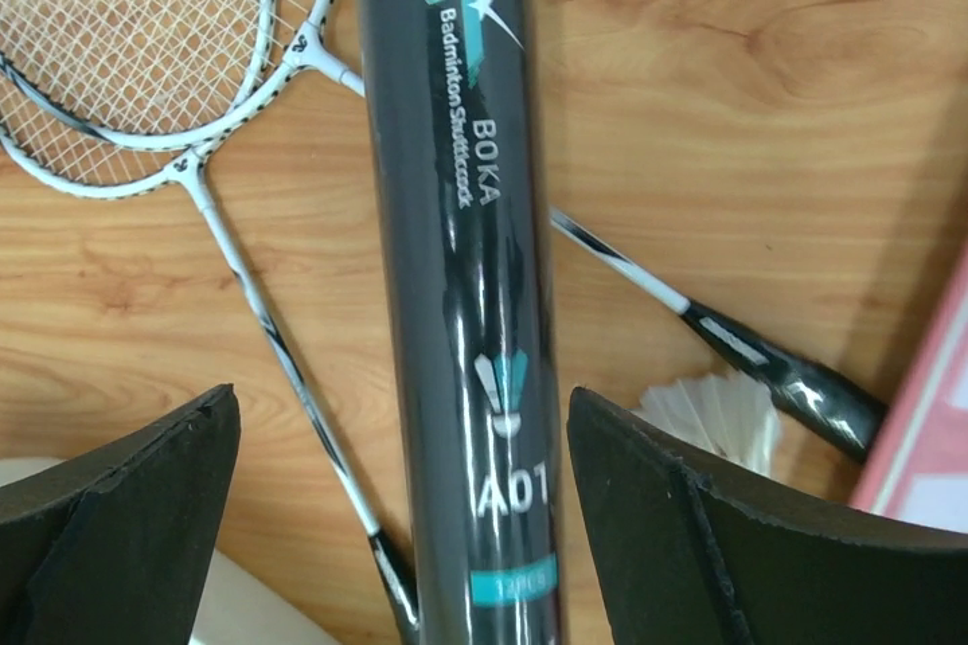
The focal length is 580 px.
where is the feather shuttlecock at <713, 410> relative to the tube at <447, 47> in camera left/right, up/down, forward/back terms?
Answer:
right by 11.3 cm, down by 12.6 cm and forward by 4.8 cm
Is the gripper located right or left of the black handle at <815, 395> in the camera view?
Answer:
left
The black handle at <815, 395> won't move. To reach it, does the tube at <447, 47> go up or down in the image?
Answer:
down
